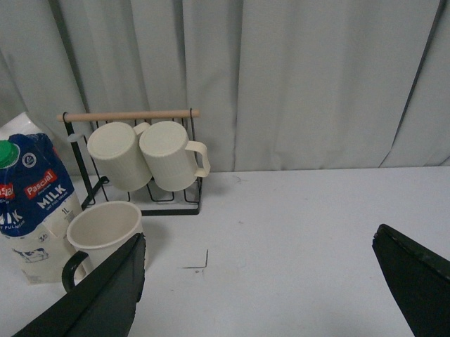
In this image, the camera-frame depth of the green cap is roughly 29.9 centimetres.
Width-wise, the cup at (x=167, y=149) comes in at 8.9 centimetres.
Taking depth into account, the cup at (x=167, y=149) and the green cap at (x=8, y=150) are 19.1 centimetres apart.
